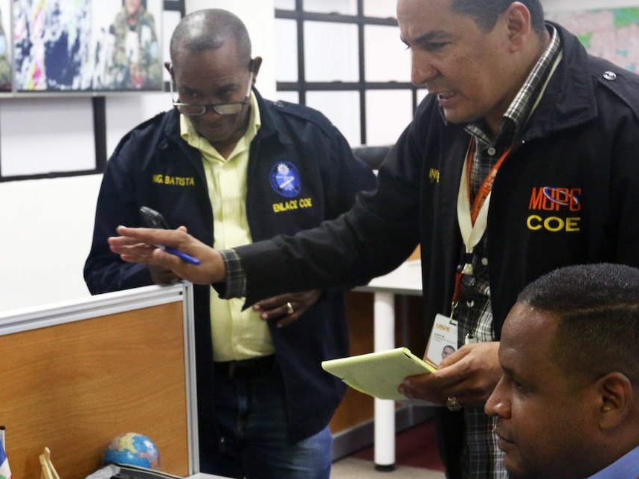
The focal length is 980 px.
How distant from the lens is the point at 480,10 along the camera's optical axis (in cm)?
160

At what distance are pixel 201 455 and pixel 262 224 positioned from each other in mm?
520

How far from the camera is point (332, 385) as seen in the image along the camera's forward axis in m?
2.22

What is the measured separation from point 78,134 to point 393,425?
3.04m

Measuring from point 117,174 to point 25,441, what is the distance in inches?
28.0

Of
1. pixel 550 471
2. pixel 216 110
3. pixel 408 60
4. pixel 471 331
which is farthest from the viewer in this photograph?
pixel 408 60

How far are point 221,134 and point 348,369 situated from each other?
794 mm

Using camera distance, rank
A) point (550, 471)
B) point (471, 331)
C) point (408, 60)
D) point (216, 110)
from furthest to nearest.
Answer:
1. point (408, 60)
2. point (216, 110)
3. point (471, 331)
4. point (550, 471)

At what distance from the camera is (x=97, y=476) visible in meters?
1.71

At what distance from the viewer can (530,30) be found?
164 centimetres

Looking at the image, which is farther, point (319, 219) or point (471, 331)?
point (319, 219)

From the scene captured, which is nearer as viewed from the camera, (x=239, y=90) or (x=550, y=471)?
(x=550, y=471)

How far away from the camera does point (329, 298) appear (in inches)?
88.1

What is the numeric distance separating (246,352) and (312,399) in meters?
0.17

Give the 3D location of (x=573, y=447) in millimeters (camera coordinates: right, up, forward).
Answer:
(302, -248, 1156)

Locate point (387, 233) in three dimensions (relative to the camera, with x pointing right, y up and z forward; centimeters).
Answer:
(14, 1, 200)

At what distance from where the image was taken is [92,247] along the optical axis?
2210 millimetres

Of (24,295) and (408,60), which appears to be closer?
(24,295)

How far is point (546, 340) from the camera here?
45.7 inches

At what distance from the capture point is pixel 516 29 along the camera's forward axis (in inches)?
63.8

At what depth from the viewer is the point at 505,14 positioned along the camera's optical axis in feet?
5.29

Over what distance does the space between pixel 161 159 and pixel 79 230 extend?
3764 mm

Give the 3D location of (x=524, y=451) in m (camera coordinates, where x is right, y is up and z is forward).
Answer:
(0.25, -0.26, 1.21)
